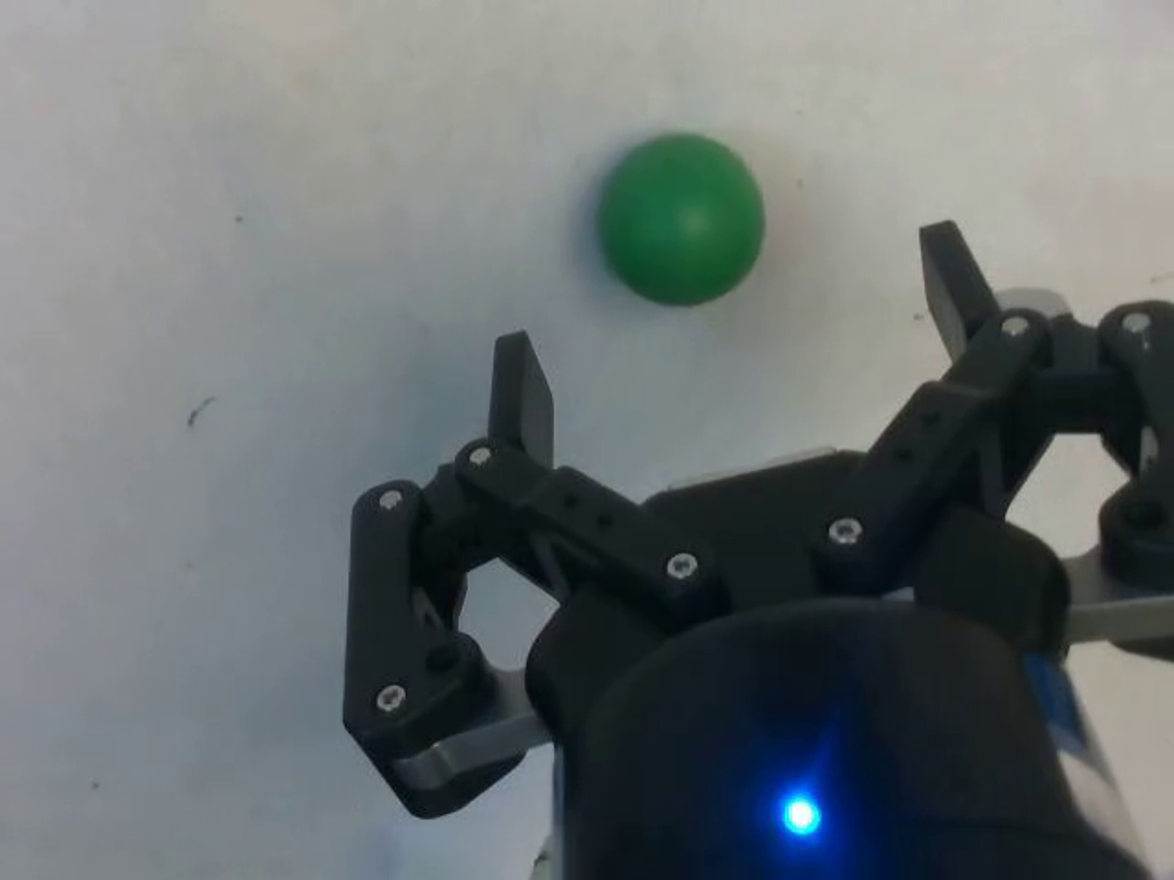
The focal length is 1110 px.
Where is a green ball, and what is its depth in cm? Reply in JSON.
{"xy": [683, 215], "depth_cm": 27.5}
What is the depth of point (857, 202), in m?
0.313
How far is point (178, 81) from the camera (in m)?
0.290
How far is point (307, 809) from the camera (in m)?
0.491
